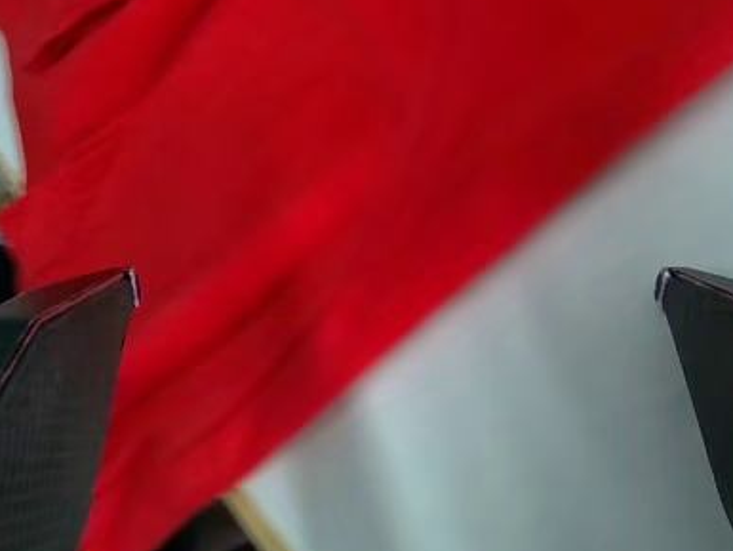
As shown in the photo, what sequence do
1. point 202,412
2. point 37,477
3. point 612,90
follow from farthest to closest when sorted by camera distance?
1. point 202,412
2. point 612,90
3. point 37,477

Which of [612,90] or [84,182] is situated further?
[84,182]

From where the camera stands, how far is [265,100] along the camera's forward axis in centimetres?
13.5

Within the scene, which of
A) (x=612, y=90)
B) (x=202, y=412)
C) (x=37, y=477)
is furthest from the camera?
(x=202, y=412)

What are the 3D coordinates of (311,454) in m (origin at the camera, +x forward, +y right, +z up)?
(0.143, -0.010, -0.033)

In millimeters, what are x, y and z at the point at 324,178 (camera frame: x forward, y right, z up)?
(128, -7, 17)

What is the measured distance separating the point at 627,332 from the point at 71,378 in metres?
0.07

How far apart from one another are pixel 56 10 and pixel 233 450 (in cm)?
11.9

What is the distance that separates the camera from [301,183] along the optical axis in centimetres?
13.1

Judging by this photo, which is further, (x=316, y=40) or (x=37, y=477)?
(x=316, y=40)

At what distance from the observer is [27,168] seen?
188mm

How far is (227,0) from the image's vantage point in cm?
14.3

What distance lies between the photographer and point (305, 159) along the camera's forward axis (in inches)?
5.17

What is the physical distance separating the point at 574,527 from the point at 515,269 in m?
0.04

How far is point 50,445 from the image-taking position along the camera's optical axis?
0.07 meters

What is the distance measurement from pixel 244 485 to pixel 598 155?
0.09 meters

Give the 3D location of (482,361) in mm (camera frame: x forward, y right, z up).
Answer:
(121, 18, -13)

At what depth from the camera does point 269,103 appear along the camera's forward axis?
0.14 m

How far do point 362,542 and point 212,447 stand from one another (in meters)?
0.03

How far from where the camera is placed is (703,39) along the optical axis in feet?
0.31

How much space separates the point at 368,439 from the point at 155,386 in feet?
0.14

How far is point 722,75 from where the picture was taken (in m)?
0.10

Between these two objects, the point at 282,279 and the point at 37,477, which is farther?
the point at 282,279
